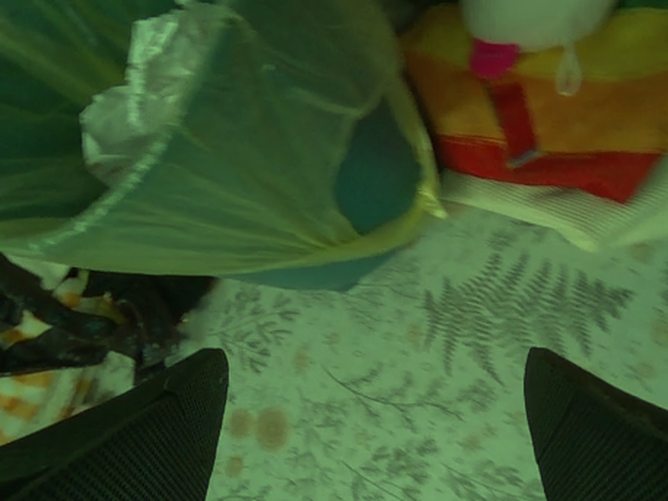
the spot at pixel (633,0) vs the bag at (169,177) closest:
The bag at (169,177)
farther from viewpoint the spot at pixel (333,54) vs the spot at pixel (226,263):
The spot at pixel (226,263)
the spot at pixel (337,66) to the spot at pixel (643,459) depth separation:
199 mm
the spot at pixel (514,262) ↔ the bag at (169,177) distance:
266 mm
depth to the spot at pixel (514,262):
417 mm
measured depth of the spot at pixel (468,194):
422 mm
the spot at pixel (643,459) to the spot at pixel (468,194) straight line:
357 mm
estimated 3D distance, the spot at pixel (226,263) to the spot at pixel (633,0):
318 mm
